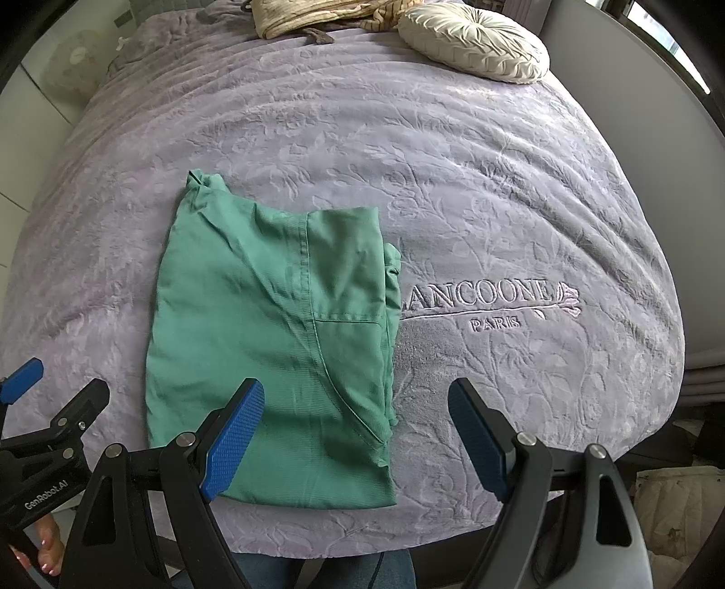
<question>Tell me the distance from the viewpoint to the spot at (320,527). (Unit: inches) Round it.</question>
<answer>7 in</answer>
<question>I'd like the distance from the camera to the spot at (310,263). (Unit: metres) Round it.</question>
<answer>0.23 m</answer>
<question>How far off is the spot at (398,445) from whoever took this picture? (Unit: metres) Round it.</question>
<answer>0.21 m</answer>
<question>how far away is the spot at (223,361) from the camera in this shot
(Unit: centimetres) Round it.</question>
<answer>19 cm</answer>
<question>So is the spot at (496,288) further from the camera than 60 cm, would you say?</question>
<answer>no</answer>
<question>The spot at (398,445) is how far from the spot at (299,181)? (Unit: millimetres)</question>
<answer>286 mm</answer>
